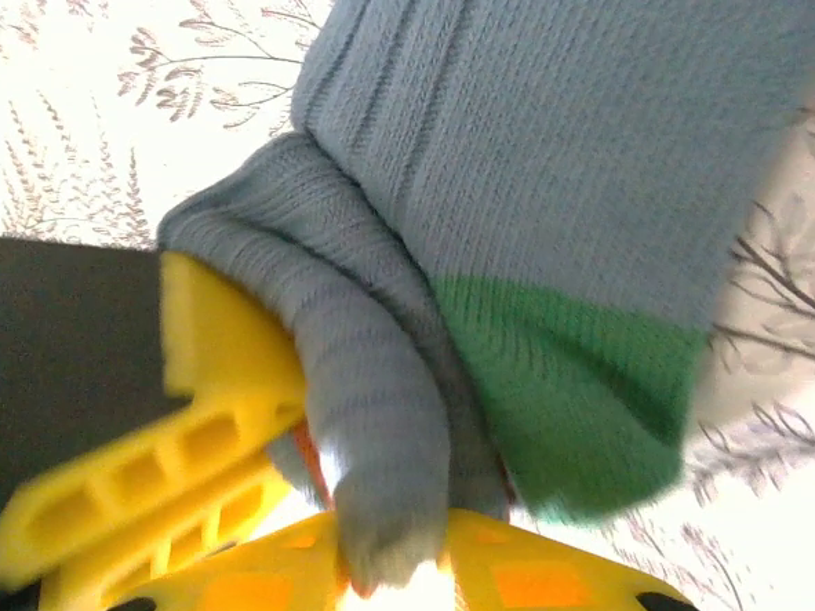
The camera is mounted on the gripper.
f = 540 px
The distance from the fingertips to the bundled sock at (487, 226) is 0.056 m.
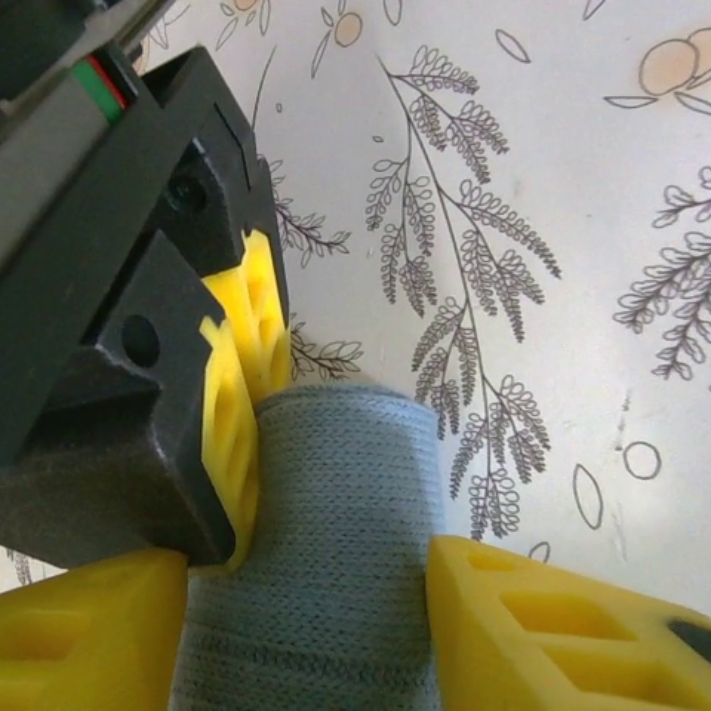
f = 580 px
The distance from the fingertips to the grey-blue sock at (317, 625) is 0.010 m.
